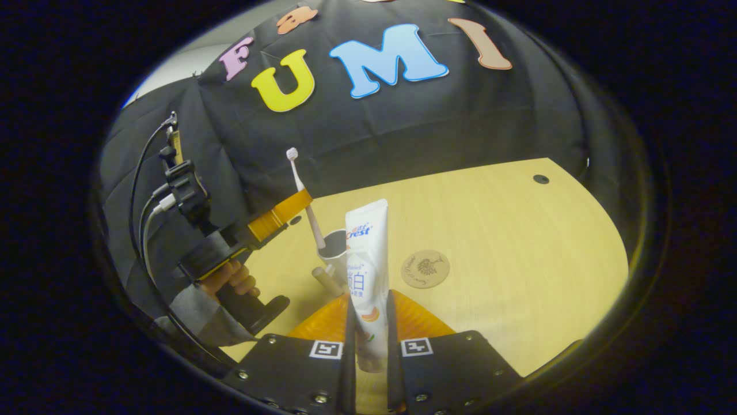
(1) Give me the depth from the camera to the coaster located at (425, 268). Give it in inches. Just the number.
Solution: 13
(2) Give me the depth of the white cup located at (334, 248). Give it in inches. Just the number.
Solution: 15
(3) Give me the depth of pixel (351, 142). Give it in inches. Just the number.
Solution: 28
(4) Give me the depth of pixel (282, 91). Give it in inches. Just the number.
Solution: 24
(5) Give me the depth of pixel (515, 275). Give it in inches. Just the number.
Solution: 9
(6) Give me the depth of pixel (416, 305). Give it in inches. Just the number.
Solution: 4
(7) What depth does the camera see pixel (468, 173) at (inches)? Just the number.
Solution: 23
